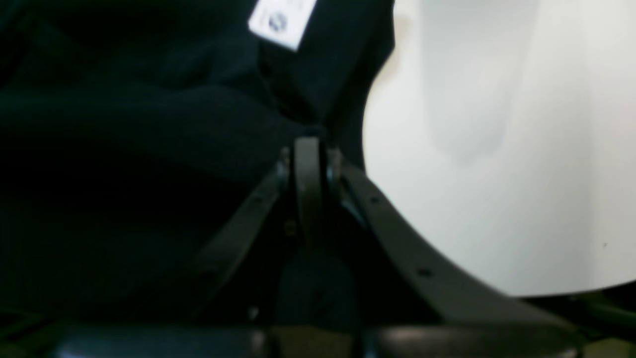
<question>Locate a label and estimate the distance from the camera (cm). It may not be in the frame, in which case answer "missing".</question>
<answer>(282,17), 16 centimeters</answer>
